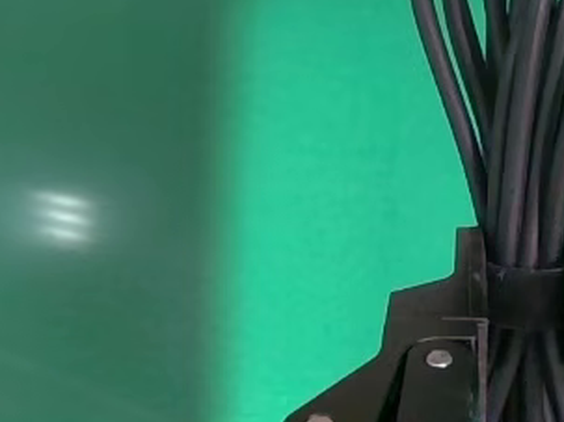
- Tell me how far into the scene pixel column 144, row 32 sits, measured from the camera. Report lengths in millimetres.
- 459 mm.
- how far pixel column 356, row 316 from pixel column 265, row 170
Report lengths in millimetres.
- 87 mm.
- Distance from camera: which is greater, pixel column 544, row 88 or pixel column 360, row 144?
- Pixel column 360, row 144.
